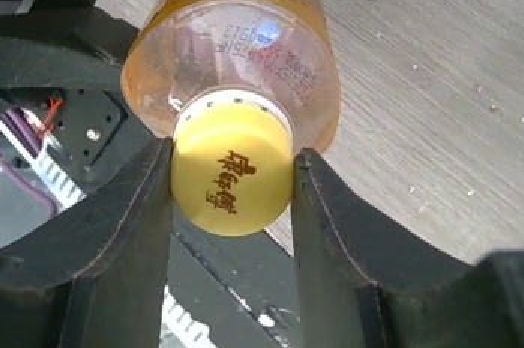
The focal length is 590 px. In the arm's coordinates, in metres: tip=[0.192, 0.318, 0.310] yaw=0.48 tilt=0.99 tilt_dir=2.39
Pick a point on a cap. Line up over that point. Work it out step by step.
Cap: at (231, 167)
Where the gripper would land: (231, 158)
Offset right in the picture ~ 0.009 m
Offset up in the picture ~ 0.000 m
Picture right, in the arm's axes = (cos(yaw), sin(yaw)) = (cos(0.48), sin(0.48)) = (0.887, 0.462)
Picture up, in the arm's axes = (-sin(yaw), cos(yaw)) = (-0.462, 0.887)
Move = offset right * picture right + offset up * picture up = 0.009 * (0.887, 0.462) + 0.000 * (-0.462, 0.887) = (0.008, 0.004) m
Goal = tip + move = (0.192, 0.318) + (0.008, 0.004) = (0.200, 0.322) m
Length of the move = sqrt(0.008**2 + 0.004**2) = 0.009 m
Lined up before the move (within 0.02 m)? 0.009 < 0.02, so yes
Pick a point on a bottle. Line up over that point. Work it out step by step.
Bottle: at (231, 77)
Where the gripper would land: (231, 158)
Offset right in the picture ~ -0.004 m
Offset up in the picture ~ 0.021 m
Picture right, in the arm's axes = (cos(yaw), sin(yaw)) = (cos(0.48), sin(0.48)) = (0.887, 0.462)
Picture up, in the arm's axes = (-sin(yaw), cos(yaw)) = (-0.462, 0.887)
Move = offset right * picture right + offset up * picture up = -0.004 * (0.887, 0.462) + 0.021 * (-0.462, 0.887) = (-0.013, 0.017) m
Goal = tip + move = (0.192, 0.318) + (-0.013, 0.017) = (0.179, 0.335) m
Length of the move = sqrt((-0.013)**2 + 0.017**2) = 0.021 m
Lined up before the move (within 0.02 m)? 0.021 >= 0.02, so no
